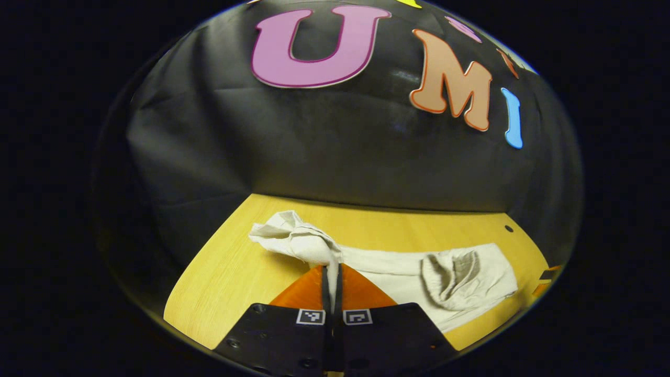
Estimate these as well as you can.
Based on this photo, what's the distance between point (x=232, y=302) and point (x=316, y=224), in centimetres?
27.0 cm
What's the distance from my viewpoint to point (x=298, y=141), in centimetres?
35.3 cm
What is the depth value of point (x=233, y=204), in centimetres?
45.9 cm
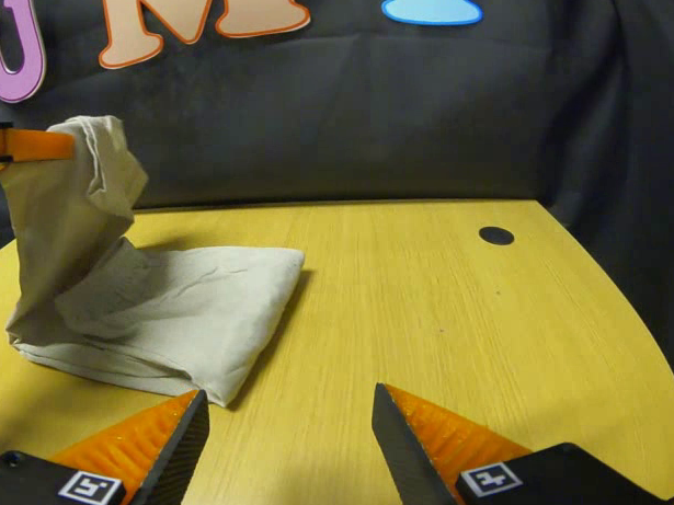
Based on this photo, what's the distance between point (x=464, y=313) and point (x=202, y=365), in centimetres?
27.2 cm
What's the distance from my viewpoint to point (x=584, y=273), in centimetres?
41.2 cm
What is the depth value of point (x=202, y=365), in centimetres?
26.6 cm
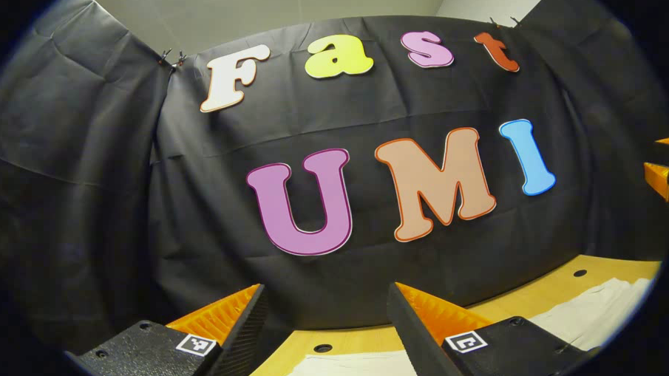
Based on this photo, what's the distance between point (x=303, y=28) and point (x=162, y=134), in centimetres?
70.5 cm
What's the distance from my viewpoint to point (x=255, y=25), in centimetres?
102.8 cm
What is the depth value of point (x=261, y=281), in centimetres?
64.3 cm
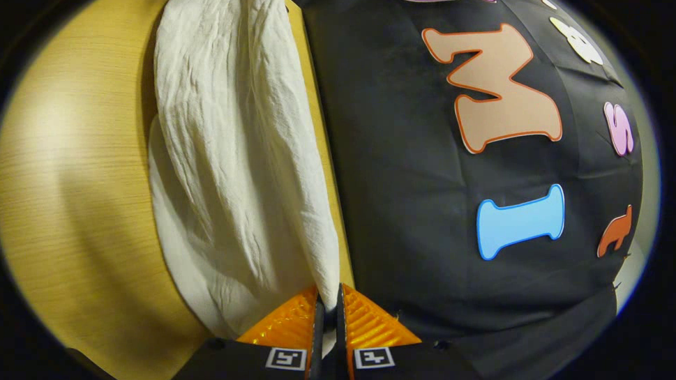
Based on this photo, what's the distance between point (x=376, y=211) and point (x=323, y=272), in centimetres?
46.5 cm
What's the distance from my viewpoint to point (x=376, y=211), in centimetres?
57.2 cm
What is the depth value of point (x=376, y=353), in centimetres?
6.1 cm
